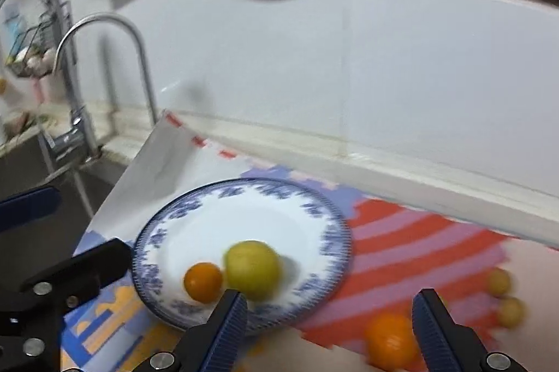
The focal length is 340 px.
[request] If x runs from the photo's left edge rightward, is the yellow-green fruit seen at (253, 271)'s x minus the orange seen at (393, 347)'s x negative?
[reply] yes
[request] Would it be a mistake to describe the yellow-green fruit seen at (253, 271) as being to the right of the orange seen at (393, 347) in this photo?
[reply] yes
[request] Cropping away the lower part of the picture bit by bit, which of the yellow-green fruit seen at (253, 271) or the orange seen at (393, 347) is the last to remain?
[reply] the yellow-green fruit
